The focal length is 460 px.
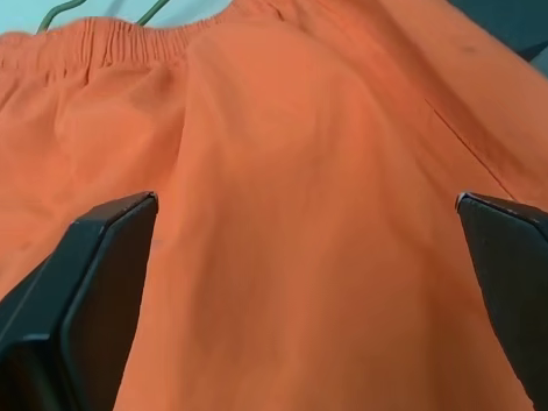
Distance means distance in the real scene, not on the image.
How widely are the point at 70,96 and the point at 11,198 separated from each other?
0.190ft

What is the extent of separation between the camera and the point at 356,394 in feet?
0.45

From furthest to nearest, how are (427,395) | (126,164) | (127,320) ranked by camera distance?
1. (126,164)
2. (427,395)
3. (127,320)

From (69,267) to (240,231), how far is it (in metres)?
0.09

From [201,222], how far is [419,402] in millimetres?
86

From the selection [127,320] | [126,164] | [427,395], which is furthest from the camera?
[126,164]

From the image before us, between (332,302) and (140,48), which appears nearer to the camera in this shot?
(332,302)

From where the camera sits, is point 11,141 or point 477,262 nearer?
point 477,262

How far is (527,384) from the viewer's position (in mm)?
82

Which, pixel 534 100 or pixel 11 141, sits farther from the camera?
pixel 11 141

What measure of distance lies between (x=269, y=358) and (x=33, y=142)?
0.15m

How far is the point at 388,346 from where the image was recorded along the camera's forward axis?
0.14m

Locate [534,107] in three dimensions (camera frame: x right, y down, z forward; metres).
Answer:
(0.081, -0.031, 0.143)

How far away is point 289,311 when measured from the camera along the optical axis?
0.492 feet

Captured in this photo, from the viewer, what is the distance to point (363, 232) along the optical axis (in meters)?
0.15

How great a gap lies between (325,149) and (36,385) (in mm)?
123

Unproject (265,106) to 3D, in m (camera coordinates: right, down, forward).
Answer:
(-0.003, -0.037, 0.172)

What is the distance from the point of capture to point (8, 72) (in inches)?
9.57

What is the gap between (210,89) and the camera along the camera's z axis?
0.18 metres

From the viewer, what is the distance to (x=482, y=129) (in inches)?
5.90

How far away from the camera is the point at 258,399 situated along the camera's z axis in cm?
14.3

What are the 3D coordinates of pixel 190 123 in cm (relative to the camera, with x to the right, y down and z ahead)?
(-3.2, -3.1, 17.5)

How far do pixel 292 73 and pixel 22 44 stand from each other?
0.573 feet
